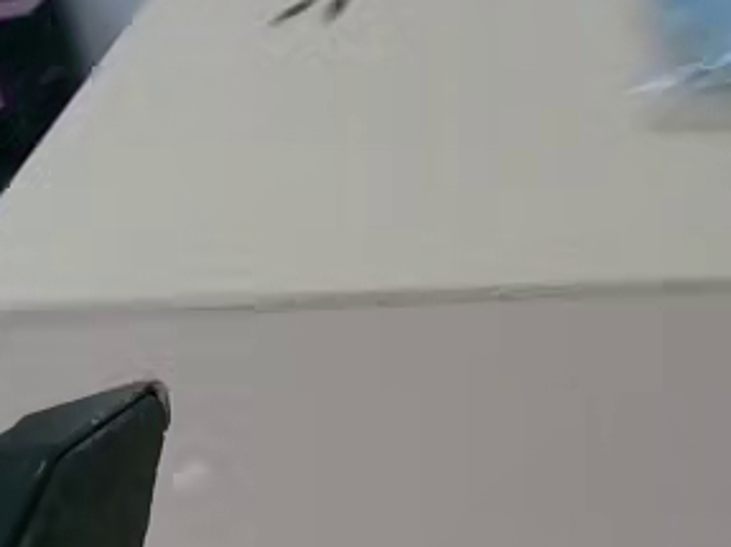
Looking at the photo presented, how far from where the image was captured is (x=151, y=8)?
58.2 centimetres

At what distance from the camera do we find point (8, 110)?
0.663 metres

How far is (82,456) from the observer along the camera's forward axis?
0.079m

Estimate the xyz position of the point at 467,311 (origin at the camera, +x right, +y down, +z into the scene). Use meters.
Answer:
(0.031, 0.012, 0.305)

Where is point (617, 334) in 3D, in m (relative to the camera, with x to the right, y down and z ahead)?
(0.072, 0.018, 0.286)

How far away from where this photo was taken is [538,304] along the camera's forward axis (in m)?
0.303

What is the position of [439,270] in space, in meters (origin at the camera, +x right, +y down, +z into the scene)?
(0.024, 0.000, 0.325)

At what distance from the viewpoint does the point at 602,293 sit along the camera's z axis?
302 millimetres

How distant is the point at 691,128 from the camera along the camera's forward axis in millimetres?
376

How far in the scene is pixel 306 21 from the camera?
53.2cm

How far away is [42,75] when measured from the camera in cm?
65.4

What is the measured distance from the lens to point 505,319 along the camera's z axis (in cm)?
30.0

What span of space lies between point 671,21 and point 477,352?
0.184 metres
